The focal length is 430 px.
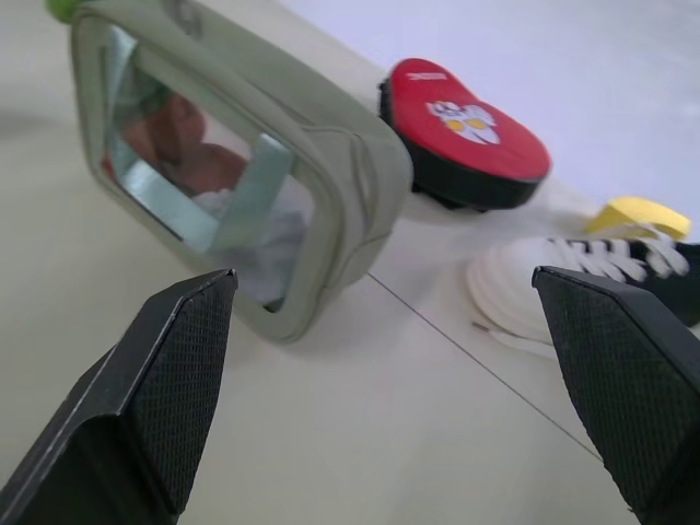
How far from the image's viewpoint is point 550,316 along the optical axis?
0.318 feet

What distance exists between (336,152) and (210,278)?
16.1 centimetres

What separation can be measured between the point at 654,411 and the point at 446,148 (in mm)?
427

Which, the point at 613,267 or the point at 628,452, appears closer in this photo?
the point at 628,452

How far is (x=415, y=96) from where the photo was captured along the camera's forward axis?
1.723ft

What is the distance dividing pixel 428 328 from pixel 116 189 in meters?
0.279

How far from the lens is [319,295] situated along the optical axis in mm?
266

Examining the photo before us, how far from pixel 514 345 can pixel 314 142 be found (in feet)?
0.874

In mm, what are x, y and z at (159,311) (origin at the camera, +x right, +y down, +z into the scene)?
(-31, 8, 72)

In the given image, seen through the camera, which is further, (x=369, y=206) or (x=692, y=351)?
(x=369, y=206)

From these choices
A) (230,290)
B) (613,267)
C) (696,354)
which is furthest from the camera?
(613,267)

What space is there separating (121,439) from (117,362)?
1.1 centimetres

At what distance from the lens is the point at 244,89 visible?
221 millimetres

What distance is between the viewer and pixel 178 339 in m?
0.070

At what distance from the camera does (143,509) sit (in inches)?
2.46

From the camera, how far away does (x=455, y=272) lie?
0.432 meters

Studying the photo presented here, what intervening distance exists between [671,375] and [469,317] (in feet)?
1.125

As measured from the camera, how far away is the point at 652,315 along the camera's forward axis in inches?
2.76

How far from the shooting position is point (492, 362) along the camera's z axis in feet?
1.202

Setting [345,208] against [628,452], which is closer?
[628,452]

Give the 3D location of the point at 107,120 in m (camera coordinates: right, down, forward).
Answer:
(-0.165, -0.099, 0.299)

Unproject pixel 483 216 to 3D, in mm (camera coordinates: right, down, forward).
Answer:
(169, -56, 523)

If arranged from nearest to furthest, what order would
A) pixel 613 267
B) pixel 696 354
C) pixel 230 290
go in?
pixel 696 354 < pixel 230 290 < pixel 613 267
